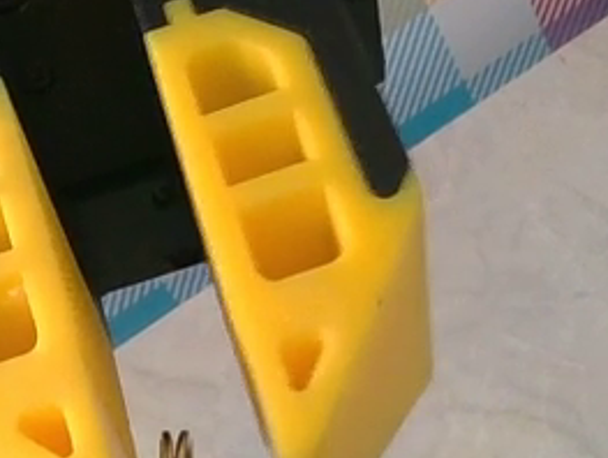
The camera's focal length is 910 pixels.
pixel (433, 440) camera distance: 59 centimeters
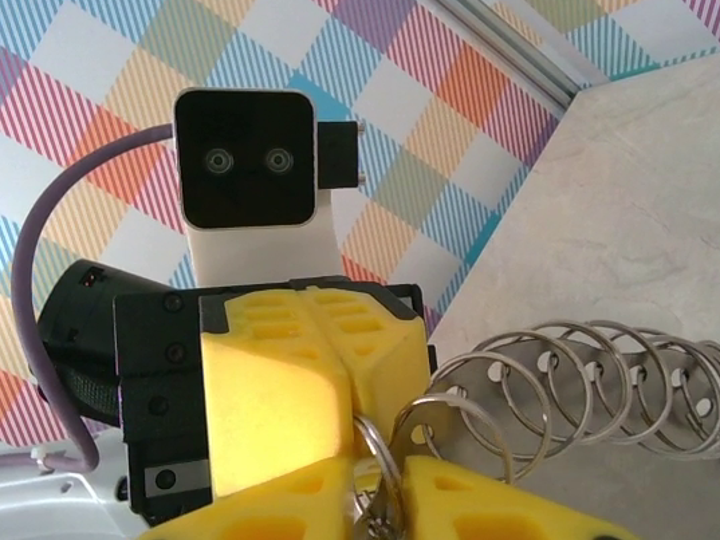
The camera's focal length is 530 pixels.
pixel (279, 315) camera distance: 12 centimeters
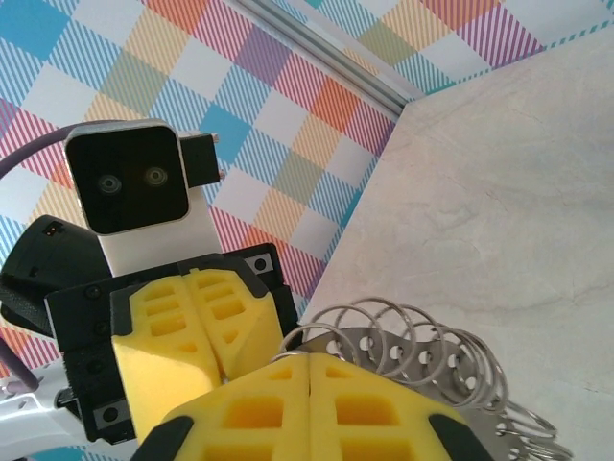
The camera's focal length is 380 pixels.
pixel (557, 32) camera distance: 47 centimeters
